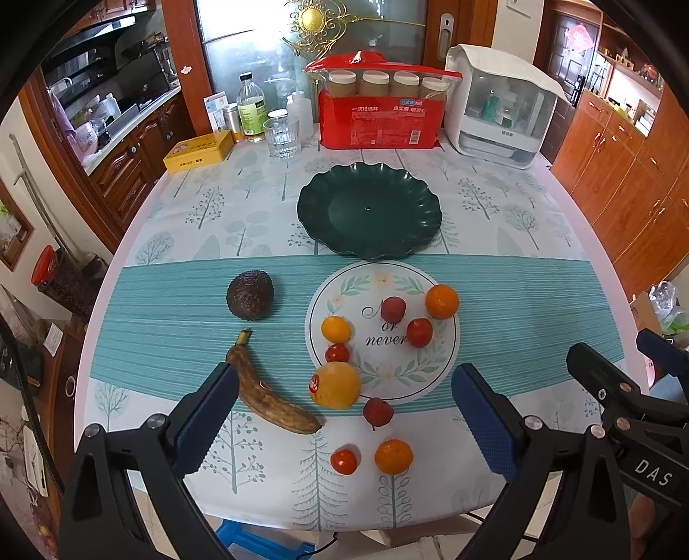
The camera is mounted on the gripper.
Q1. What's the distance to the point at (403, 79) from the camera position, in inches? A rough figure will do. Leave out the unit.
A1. 16

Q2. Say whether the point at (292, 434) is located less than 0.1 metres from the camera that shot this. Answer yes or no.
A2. No

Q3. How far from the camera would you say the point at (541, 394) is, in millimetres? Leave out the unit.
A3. 275

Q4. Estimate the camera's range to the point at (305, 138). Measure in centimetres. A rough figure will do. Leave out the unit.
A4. 60

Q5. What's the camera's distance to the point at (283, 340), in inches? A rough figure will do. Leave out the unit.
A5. 13

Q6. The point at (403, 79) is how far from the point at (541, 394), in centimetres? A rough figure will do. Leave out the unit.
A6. 62

